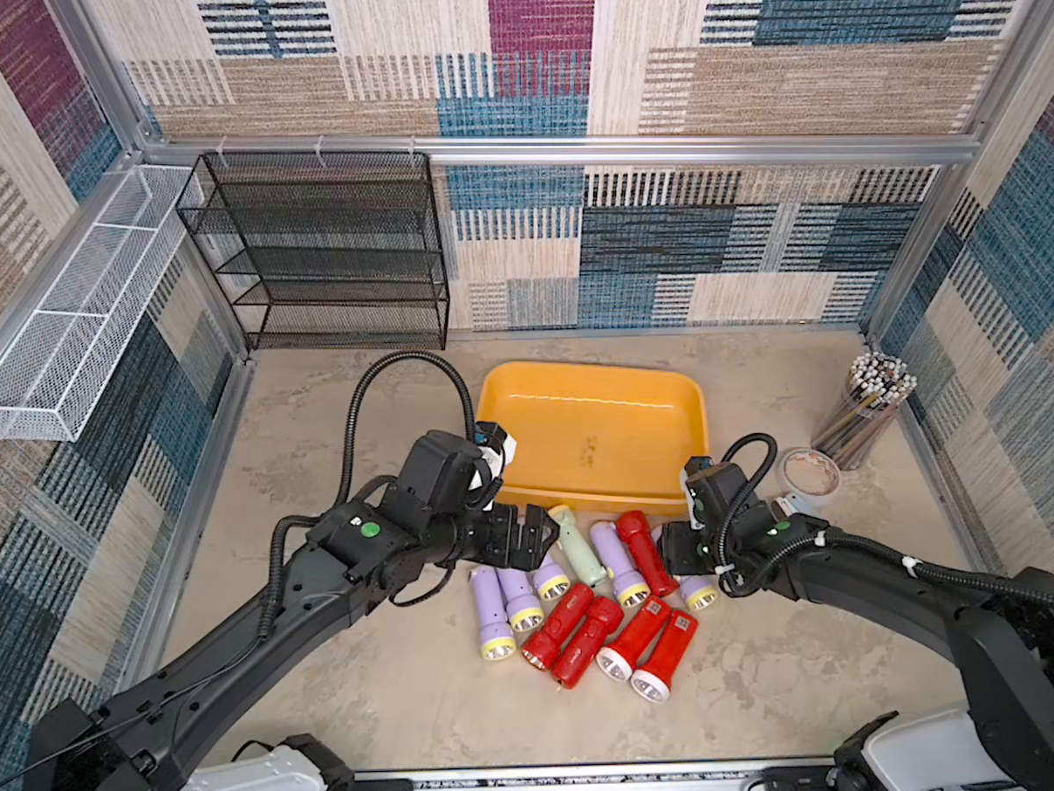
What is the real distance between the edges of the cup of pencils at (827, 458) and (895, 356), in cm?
18.5
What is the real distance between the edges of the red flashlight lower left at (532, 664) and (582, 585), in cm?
12.3
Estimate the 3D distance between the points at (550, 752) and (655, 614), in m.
0.21
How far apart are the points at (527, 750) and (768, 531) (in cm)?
39.7
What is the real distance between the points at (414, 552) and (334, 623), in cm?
8.3
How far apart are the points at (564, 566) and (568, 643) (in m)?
0.11
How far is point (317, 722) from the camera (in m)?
0.81
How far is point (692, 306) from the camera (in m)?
1.23
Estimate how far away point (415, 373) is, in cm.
118.1
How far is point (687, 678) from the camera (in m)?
0.84
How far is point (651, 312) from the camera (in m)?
1.24
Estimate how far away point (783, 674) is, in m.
0.85
